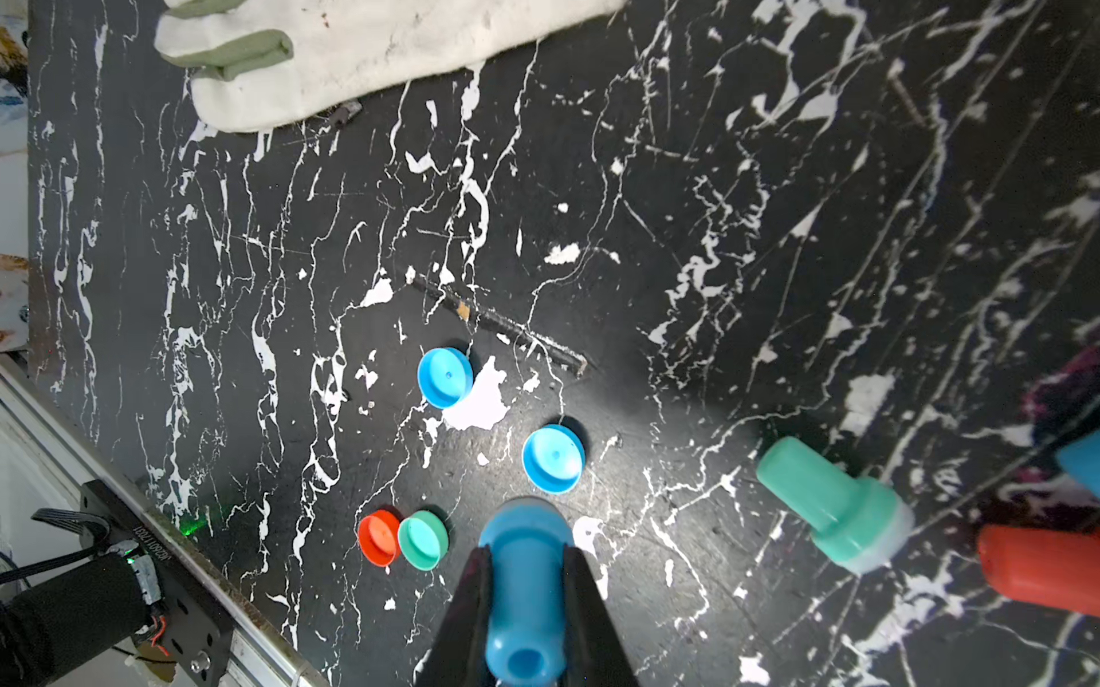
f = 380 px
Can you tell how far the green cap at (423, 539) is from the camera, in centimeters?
20.0 cm
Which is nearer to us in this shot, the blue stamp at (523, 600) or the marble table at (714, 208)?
The blue stamp
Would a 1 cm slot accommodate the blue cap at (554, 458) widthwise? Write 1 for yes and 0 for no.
0
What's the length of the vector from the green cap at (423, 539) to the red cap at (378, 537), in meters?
0.032 m
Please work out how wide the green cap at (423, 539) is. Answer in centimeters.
2.7 cm
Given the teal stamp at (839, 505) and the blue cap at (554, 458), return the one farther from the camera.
The blue cap
